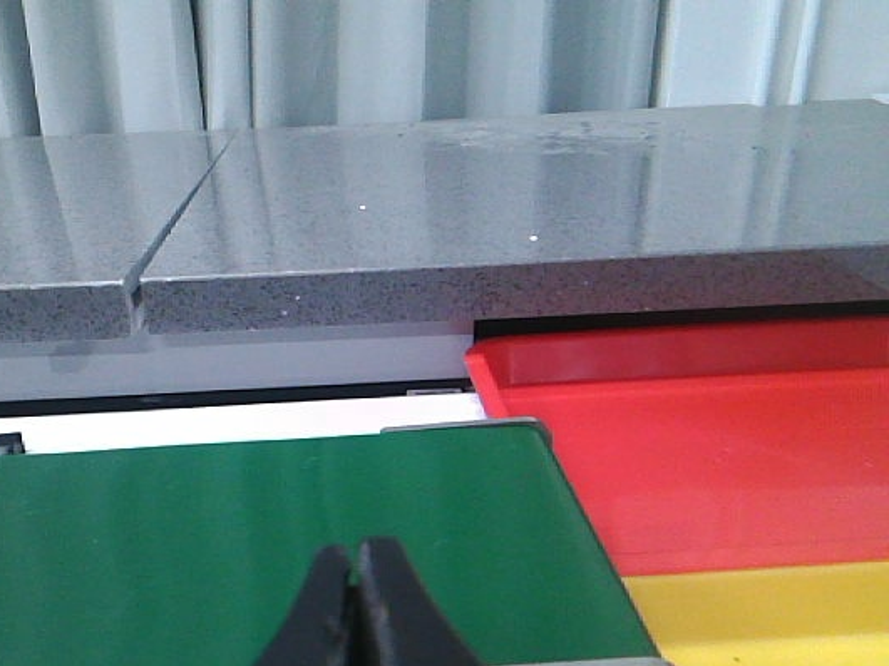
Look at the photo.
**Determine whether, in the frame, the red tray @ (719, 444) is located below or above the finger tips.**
above

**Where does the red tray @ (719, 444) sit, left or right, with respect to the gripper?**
right

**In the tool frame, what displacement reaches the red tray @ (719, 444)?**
213 mm right; 130 mm down; 334 mm forward

